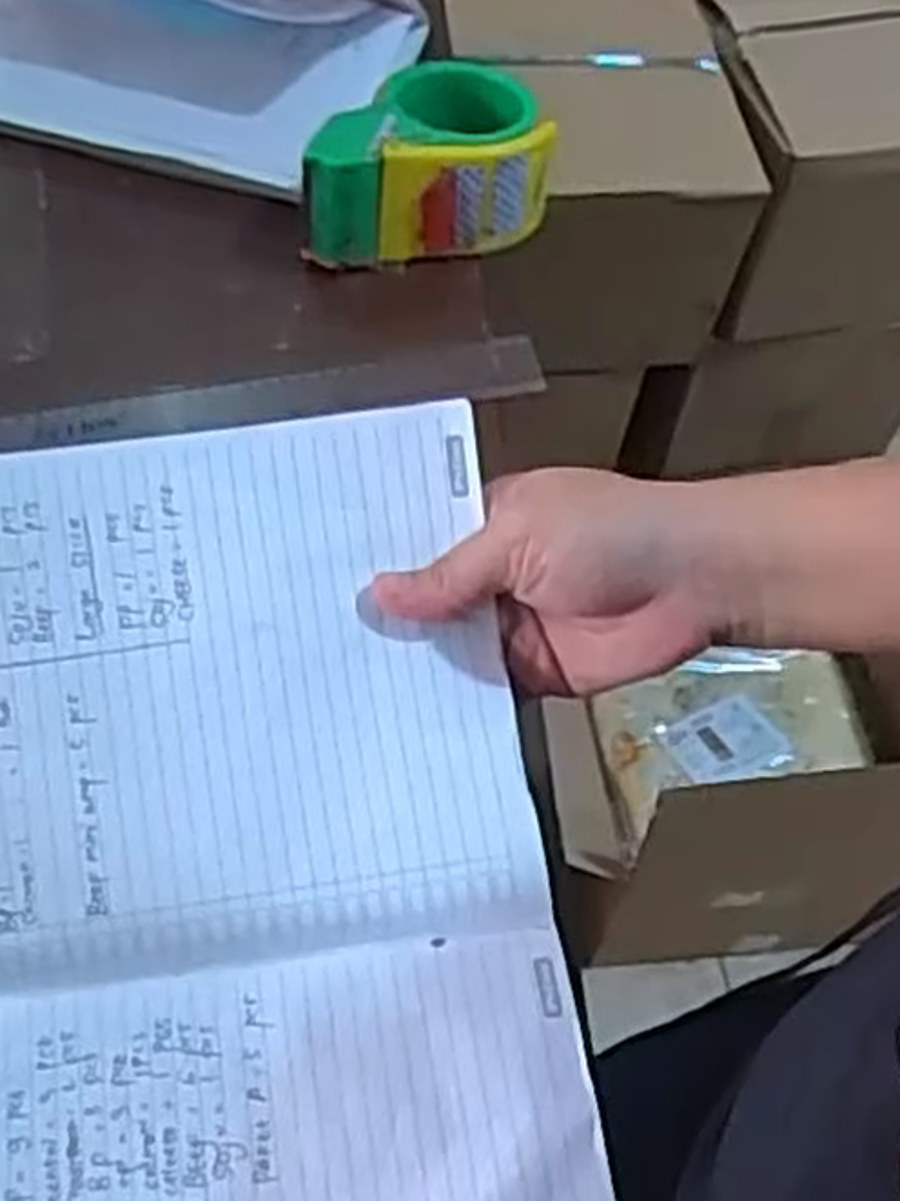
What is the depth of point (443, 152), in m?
0.67
